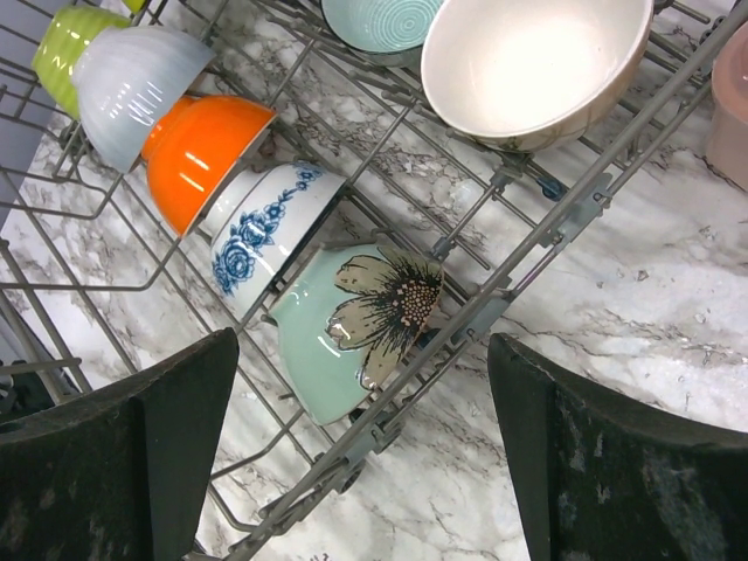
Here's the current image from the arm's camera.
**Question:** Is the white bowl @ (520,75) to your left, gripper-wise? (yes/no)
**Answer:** no

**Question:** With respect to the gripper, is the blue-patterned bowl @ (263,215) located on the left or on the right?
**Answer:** left

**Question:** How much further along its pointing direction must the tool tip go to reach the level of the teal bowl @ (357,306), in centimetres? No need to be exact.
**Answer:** 6 cm

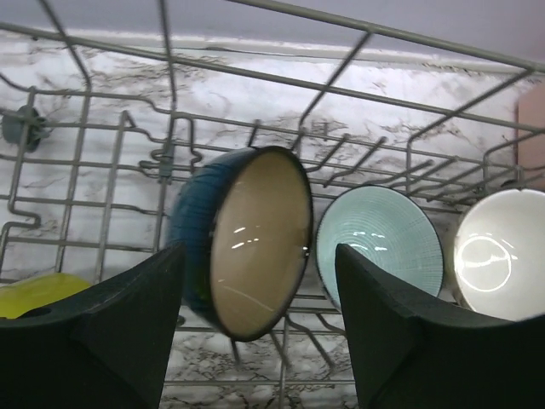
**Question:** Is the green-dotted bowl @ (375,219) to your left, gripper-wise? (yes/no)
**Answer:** no

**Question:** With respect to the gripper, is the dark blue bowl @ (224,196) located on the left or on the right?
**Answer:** left

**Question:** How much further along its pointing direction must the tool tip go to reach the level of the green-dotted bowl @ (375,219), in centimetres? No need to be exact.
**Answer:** 10 cm

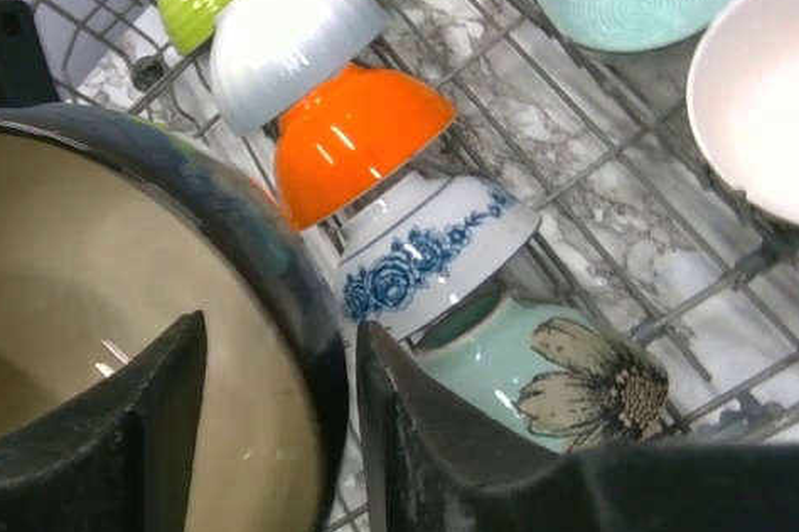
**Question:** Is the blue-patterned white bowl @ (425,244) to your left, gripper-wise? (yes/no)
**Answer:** no

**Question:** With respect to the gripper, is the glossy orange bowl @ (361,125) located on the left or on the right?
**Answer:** right

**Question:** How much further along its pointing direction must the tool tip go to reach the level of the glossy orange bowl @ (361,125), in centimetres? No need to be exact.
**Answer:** 19 cm

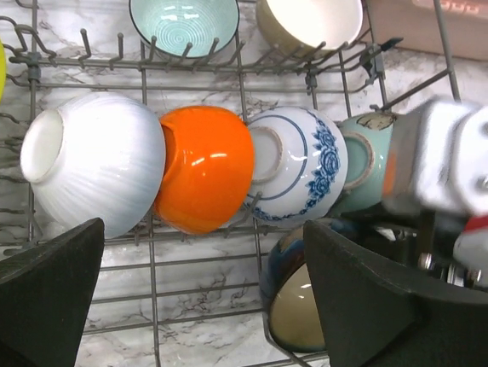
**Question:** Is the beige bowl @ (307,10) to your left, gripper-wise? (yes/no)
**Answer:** no

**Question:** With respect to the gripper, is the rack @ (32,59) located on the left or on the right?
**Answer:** left

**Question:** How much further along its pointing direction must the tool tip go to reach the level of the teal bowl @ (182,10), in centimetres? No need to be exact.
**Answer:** 30 cm

